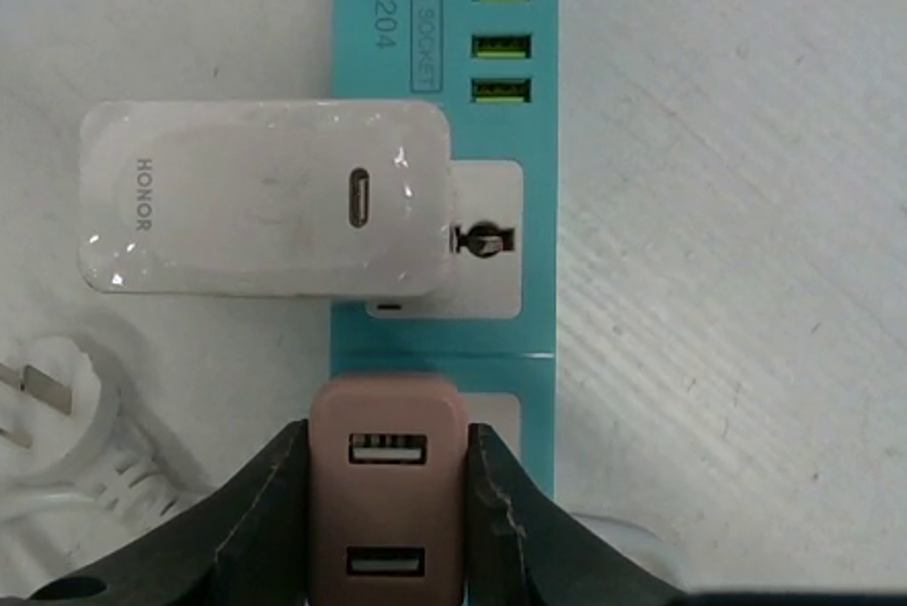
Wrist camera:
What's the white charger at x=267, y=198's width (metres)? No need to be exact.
About 0.03 metres.
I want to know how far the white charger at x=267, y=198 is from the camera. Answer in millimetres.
About 113 millimetres.
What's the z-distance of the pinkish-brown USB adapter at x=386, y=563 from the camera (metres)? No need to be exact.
About 0.13 metres.
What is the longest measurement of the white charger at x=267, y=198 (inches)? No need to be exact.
About 2 inches.
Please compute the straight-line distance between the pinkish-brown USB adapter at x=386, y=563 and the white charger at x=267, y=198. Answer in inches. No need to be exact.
About 2 inches.
